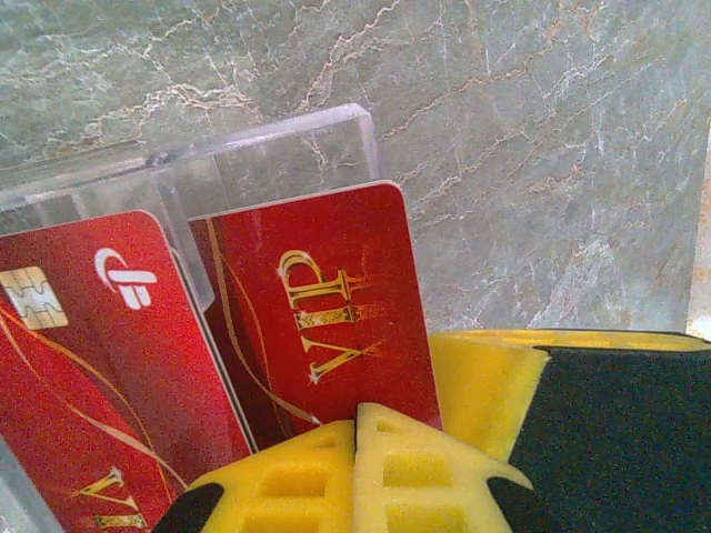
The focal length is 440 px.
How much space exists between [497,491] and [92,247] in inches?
2.97

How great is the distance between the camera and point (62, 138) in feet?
0.33

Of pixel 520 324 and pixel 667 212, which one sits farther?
pixel 667 212

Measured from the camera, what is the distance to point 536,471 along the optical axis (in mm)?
80

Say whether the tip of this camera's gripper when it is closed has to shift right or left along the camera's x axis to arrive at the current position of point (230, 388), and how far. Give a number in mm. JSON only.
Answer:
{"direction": "left", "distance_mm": 25}

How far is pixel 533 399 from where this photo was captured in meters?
0.08

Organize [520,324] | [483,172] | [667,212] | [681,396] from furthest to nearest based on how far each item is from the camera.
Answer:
[667,212] > [520,324] > [483,172] > [681,396]

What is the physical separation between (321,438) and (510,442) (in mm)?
36

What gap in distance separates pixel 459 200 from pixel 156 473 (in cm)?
14.5

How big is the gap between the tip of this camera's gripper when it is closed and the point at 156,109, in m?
0.09

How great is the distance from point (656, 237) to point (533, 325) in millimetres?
154

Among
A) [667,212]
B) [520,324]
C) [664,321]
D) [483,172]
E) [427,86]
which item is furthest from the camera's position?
[664,321]

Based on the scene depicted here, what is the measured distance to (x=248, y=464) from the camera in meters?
0.07

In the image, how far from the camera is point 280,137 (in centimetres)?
13.2

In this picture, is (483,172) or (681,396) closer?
(681,396)

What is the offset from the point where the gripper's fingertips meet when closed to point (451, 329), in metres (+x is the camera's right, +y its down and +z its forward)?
(0.044, -0.007, 0.102)

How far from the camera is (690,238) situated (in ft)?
1.17

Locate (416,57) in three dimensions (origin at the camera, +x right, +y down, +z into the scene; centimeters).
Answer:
(2.4, -7.5, 15.6)

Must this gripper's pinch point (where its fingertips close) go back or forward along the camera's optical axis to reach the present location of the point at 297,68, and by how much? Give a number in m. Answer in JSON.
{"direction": "forward", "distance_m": 0.037}

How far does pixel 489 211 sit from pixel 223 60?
0.421ft

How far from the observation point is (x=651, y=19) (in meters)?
0.25

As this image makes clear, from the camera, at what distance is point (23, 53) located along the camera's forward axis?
0.308 ft

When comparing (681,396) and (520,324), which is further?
(520,324)

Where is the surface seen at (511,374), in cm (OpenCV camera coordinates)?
(3.2, 2.1, 8.5)

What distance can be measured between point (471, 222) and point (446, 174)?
0.089 feet

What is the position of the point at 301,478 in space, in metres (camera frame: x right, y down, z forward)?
(-0.008, 0.035, 0.071)

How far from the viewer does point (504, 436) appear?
0.08m
